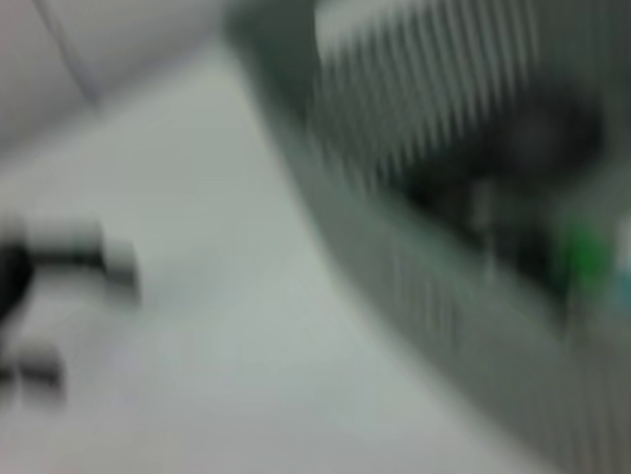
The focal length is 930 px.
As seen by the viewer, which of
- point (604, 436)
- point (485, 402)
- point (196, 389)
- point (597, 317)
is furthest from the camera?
point (196, 389)

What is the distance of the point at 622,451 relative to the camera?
355 millimetres

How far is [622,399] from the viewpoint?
0.324 m

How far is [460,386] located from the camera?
0.463m

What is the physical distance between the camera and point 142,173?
27.44 inches

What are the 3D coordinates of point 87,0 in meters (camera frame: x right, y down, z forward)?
(-0.215, -0.222, 0.877)

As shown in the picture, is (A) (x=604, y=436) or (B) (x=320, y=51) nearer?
(A) (x=604, y=436)

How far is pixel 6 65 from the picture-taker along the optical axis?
880 mm

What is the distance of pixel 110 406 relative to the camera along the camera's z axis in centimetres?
54.5

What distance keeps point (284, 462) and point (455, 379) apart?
99mm

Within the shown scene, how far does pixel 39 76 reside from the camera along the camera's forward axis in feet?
2.947

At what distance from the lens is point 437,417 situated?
0.477 metres

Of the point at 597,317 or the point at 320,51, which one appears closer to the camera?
the point at 597,317

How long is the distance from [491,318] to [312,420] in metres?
0.161

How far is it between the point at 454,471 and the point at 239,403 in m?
0.129

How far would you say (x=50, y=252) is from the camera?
1.623 feet

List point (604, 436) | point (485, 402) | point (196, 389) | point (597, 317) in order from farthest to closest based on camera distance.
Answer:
point (196, 389), point (485, 402), point (604, 436), point (597, 317)

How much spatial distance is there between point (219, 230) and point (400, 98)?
149mm

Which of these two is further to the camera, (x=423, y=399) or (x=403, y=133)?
(x=403, y=133)

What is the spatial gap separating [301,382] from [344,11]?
0.215 meters

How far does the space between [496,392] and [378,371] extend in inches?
3.86

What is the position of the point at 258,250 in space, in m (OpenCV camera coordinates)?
(-0.037, 0.009, 0.601)

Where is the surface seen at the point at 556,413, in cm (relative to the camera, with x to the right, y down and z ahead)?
(9.6, 7.1, 37.9)
